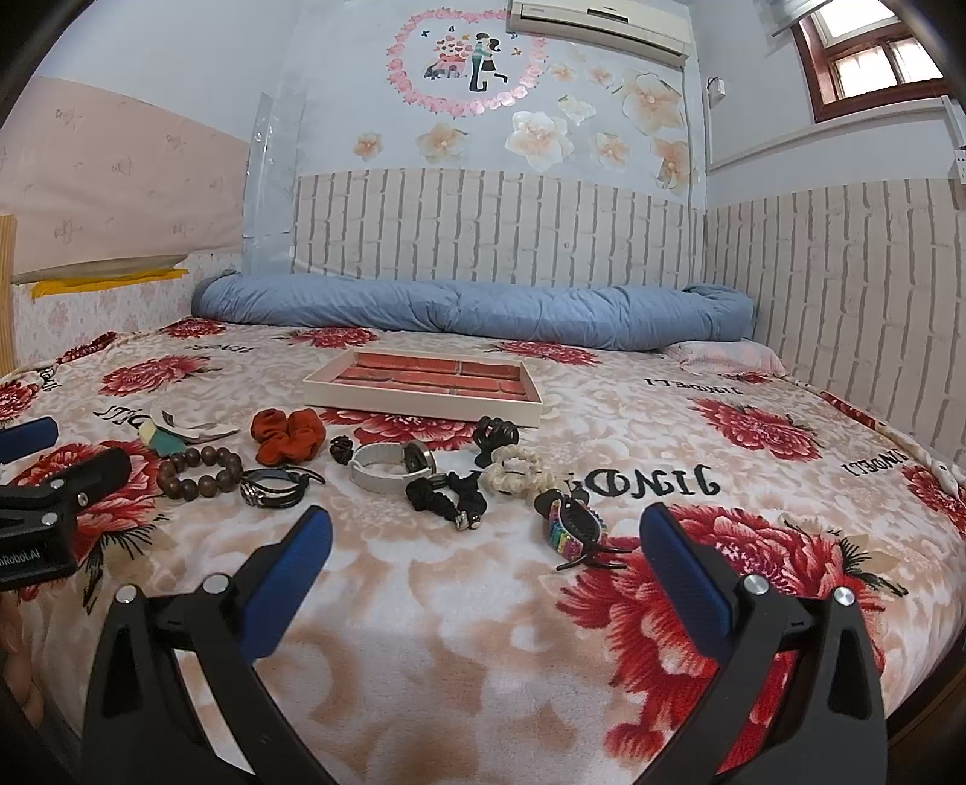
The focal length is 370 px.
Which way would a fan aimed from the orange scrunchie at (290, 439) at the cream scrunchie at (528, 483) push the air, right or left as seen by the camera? right
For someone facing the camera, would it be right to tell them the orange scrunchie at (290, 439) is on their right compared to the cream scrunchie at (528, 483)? yes
